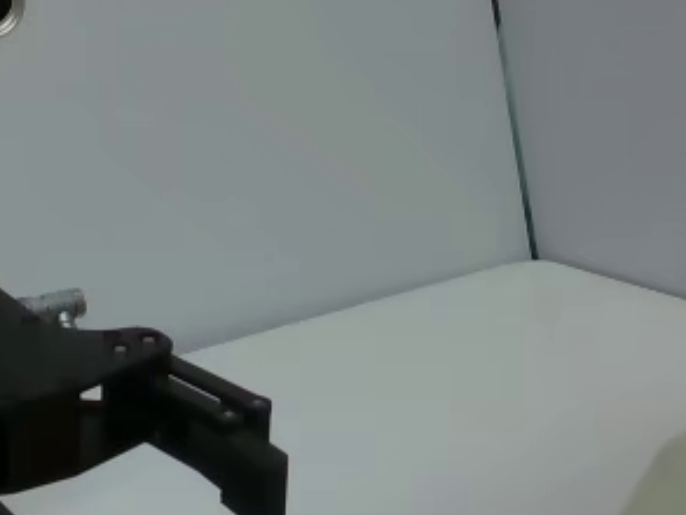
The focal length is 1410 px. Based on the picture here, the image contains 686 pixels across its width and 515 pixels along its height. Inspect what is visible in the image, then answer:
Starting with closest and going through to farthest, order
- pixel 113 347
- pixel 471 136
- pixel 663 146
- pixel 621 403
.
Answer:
1. pixel 113 347
2. pixel 621 403
3. pixel 663 146
4. pixel 471 136

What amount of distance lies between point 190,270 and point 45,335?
53.7 cm

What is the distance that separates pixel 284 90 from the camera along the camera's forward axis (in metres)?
0.890

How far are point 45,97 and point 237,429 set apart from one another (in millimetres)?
536

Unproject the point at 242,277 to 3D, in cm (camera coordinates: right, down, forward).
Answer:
(-6.4, 1.3, 90.5)

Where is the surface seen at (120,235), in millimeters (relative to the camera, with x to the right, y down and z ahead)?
(-137, -14, 868)

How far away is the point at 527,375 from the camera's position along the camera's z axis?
0.751 meters

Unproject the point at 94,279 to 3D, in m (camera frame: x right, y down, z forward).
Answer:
(-0.153, 0.014, 0.868)

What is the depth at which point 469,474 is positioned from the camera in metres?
0.638

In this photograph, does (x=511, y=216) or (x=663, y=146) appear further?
(x=511, y=216)

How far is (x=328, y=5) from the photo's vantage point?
0.889 metres

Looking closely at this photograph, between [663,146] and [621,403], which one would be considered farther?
[663,146]

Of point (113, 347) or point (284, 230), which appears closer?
point (113, 347)

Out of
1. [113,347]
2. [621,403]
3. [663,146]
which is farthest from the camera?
[663,146]

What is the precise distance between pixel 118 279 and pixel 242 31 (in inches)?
6.79

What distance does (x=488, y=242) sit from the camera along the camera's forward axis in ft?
3.162

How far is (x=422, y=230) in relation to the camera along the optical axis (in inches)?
37.18

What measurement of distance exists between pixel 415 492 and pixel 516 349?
7.27 inches

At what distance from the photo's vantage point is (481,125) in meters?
0.945

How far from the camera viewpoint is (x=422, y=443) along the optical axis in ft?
2.232

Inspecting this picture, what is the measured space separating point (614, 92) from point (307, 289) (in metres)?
0.232

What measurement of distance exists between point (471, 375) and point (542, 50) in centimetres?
24.0

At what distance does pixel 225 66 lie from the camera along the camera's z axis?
87.2 cm
